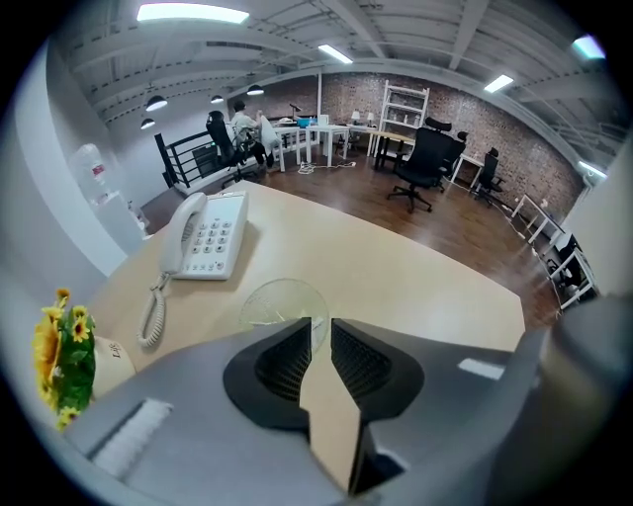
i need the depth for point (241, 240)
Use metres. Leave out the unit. 0.306
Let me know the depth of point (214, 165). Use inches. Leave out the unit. 98.3
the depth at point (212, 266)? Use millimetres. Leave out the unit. 229
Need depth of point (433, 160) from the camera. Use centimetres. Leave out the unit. 147.8
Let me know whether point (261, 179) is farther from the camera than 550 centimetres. nope
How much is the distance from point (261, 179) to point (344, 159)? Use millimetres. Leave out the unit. 2089
